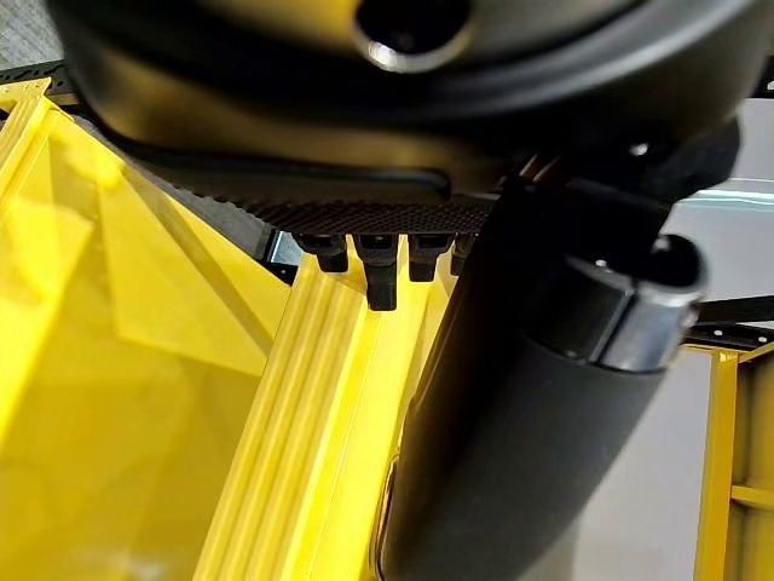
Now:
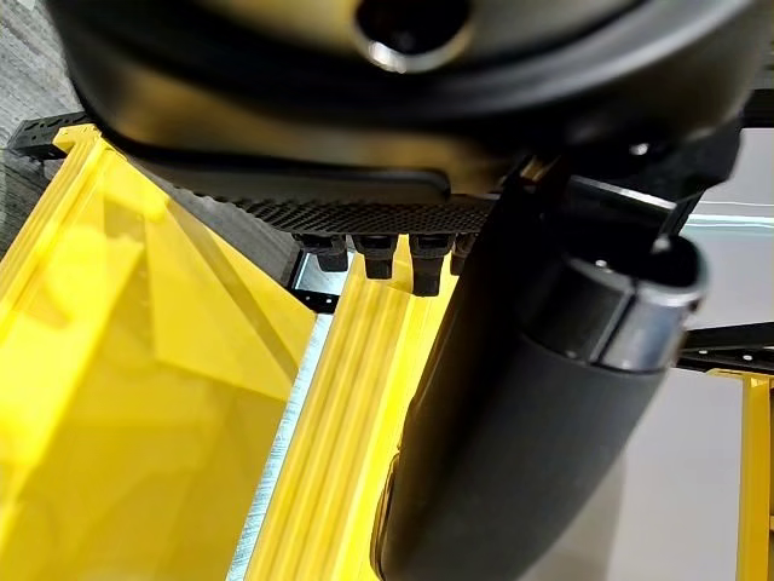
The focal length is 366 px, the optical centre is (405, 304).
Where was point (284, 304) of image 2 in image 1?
[258, 278]
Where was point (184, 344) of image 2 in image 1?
[149, 320]
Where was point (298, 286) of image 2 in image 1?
[273, 259]
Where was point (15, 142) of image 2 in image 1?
out of view
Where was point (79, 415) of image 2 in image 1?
[37, 396]
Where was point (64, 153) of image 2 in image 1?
[6, 113]
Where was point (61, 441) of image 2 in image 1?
[19, 422]
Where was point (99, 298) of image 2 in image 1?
[51, 272]
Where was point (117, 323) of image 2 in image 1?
[73, 299]
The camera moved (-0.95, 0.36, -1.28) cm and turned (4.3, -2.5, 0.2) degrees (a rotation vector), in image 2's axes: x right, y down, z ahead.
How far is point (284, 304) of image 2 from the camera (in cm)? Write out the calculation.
Match in image 1: (258, 278)
Lens distortion: small
Corrected for the turn = (258, 278) rotated by (-4.3, 2.5, -0.2) degrees = (277, 306)
Parallax in x = 277 − 284 = -7 px, too small to triangulate
Depth by eye ≈ 64.9 cm
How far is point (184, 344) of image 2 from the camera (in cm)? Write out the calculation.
Match in image 1: (149, 320)
Lens distortion: small
Corrected for the turn = (149, 320) rotated by (-4.3, 2.5, -0.2) degrees = (171, 348)
Parallax in x = 171 − 184 = -13 px
Pixels from centre = 171 − 405 = -234 px
Depth = (focal length × move right − pixels from centre × move ahead) / parallax = (366 × (-0.95) − (-234) × (-1.28)) / (-13) = (-347.7 − 299.52) / (-13) = -647.22 / (-13) = 49.8 cm
